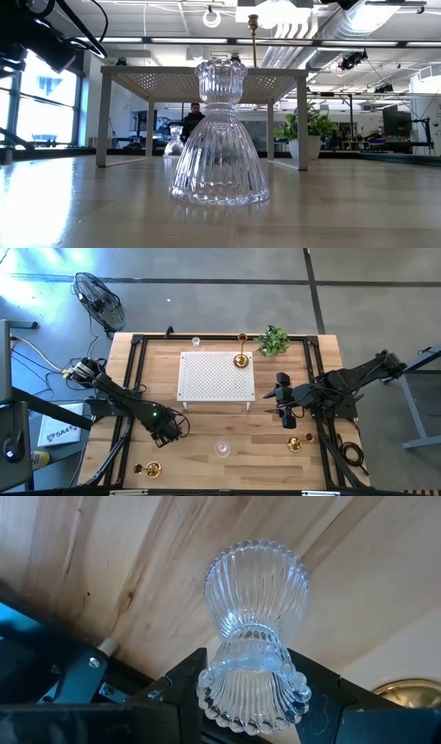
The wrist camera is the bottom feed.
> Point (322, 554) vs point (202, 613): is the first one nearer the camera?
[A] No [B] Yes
[B]
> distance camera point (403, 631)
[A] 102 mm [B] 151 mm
[B]
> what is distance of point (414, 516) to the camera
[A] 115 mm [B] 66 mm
[A]
